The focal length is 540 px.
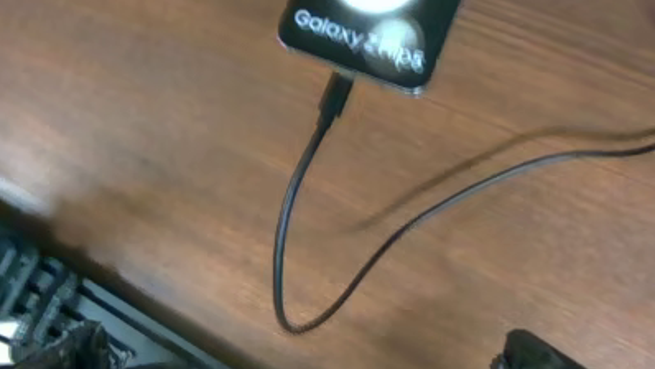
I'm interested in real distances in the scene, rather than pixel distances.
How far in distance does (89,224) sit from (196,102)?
14.5 centimetres

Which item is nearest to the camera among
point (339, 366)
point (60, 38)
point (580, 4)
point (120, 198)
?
point (339, 366)

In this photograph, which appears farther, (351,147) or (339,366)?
(351,147)

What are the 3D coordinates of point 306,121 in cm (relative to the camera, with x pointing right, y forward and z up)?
(-1.8, 45.3, 5.4)

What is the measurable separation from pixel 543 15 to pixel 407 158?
0.530 feet

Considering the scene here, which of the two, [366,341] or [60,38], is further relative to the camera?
[60,38]

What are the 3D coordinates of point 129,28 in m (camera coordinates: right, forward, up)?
(-0.198, 0.517, 0.155)

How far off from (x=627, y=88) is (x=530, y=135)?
3.12 inches

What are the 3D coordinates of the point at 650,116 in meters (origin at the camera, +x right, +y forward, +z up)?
(0.237, 0.396, 0.050)

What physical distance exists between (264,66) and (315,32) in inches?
9.67

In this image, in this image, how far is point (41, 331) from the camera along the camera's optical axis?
1.412ft

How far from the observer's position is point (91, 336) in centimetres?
8.8

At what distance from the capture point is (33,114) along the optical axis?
51.7 cm

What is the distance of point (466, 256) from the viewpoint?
0.401 meters

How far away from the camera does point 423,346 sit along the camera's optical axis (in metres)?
0.393

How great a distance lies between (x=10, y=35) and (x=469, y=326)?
53.5 centimetres

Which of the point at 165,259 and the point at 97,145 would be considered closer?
the point at 165,259

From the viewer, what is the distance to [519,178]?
406 mm

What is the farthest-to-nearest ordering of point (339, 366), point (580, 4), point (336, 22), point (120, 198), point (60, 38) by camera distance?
1. point (60, 38)
2. point (120, 198)
3. point (580, 4)
4. point (339, 366)
5. point (336, 22)

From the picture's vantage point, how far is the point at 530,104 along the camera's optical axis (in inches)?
16.41

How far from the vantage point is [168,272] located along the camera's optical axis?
44.7cm

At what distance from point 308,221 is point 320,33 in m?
0.219

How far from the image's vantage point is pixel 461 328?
39.0 centimetres
